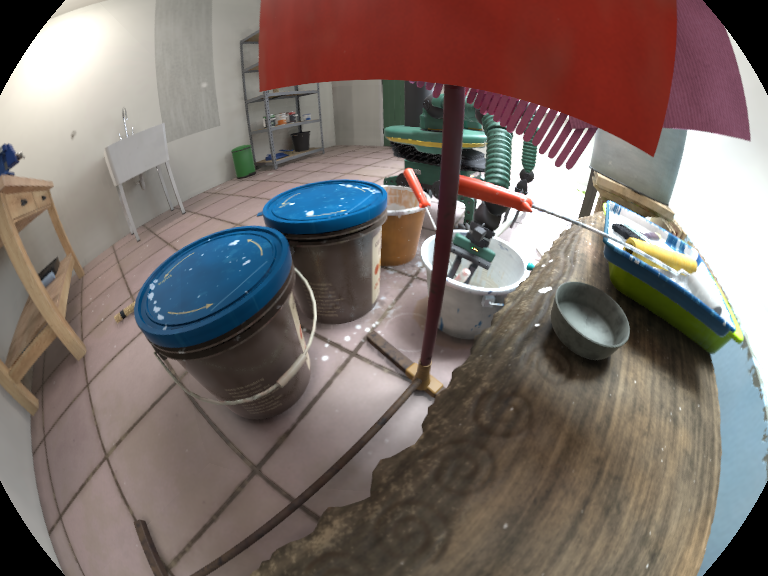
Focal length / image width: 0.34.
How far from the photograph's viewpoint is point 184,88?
1.538 meters

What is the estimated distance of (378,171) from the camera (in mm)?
2240

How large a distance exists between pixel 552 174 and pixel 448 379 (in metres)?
3.283

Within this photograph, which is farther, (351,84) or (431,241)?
(351,84)

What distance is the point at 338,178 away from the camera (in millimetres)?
2090

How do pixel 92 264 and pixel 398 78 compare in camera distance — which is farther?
pixel 92 264

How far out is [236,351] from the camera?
0.368 meters

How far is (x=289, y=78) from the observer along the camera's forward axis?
0.802 feet

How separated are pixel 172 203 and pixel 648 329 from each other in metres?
3.383

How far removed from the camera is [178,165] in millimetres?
1919

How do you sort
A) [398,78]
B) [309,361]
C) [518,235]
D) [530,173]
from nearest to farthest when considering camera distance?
[398,78], [309,361], [530,173], [518,235]

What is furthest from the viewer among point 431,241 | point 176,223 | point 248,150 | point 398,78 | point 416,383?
point 248,150

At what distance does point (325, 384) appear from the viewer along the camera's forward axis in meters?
0.616

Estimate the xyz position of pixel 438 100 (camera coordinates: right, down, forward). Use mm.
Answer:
(196, -674, 748)

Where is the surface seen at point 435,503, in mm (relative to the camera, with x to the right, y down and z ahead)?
(44, 184, 164)

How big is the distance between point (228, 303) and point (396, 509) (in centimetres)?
34.1

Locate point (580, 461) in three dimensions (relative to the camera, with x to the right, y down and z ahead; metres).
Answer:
(0.192, 0.170, 0.160)

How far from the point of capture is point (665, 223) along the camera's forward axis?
642mm

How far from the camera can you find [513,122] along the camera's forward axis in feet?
0.881

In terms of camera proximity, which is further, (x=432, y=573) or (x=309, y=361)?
(x=309, y=361)

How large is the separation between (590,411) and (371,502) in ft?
0.824

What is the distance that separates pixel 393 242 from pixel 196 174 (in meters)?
2.688

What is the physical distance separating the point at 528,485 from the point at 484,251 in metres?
0.531
